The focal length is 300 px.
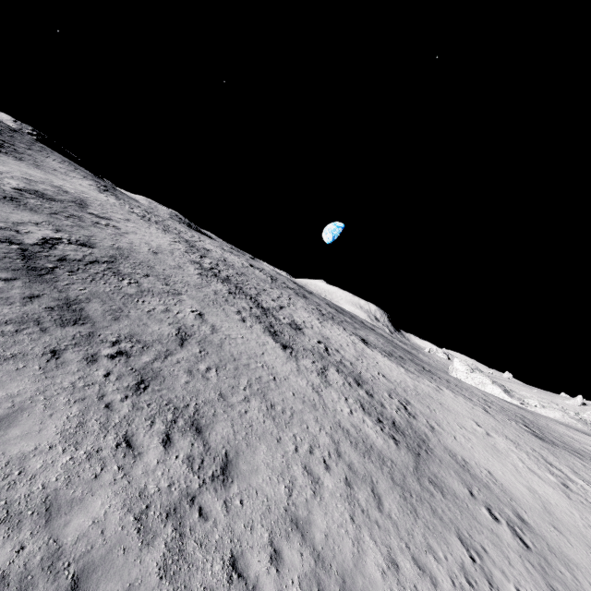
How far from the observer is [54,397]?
8.10 m

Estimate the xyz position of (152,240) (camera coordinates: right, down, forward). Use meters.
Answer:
(-15.80, -6.08, 32.72)

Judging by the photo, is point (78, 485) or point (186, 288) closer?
point (78, 485)

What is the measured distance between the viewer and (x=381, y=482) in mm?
11578

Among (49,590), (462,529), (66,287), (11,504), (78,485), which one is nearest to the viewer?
(49,590)

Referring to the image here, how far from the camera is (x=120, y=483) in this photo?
6.93 meters

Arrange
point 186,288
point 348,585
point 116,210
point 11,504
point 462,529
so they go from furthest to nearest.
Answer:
1. point 116,210
2. point 186,288
3. point 462,529
4. point 348,585
5. point 11,504

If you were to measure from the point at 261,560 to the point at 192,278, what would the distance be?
2203 centimetres

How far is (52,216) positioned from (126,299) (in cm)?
1277

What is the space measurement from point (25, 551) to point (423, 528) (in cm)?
1110

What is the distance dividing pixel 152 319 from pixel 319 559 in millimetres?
12110

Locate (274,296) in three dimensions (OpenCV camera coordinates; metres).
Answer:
(-2.70, 0.18, 38.38)

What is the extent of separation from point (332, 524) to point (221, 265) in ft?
117

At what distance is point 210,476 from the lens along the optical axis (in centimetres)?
823

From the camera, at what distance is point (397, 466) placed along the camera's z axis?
13.1 meters

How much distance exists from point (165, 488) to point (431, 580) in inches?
316

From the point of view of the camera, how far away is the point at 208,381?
1232cm

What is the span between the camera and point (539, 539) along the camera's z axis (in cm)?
1261

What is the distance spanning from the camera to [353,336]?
39438 millimetres

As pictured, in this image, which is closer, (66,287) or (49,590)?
(49,590)

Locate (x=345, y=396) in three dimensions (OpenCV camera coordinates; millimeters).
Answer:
(3002, 6031, 17625)

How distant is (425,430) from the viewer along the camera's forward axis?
18.2 meters

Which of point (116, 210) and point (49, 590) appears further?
point (116, 210)
